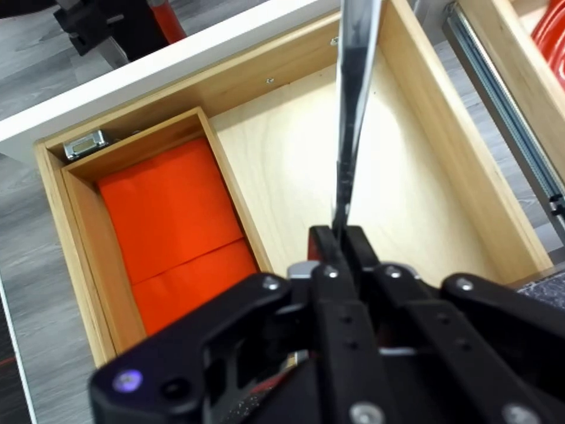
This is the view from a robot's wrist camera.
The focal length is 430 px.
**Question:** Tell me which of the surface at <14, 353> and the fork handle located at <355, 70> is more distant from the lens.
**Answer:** The surface at <14, 353>.

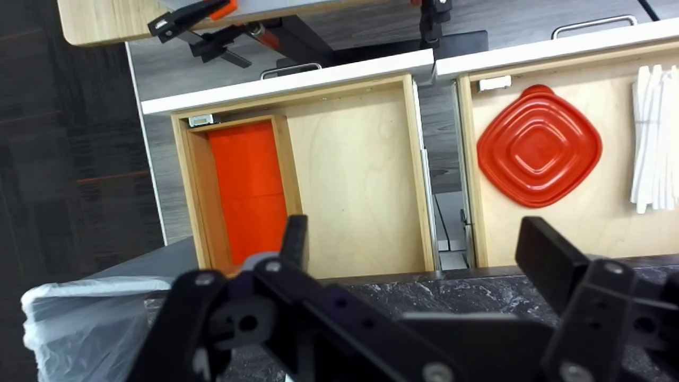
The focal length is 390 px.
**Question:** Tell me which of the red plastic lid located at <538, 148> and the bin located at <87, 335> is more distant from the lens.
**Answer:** The bin.

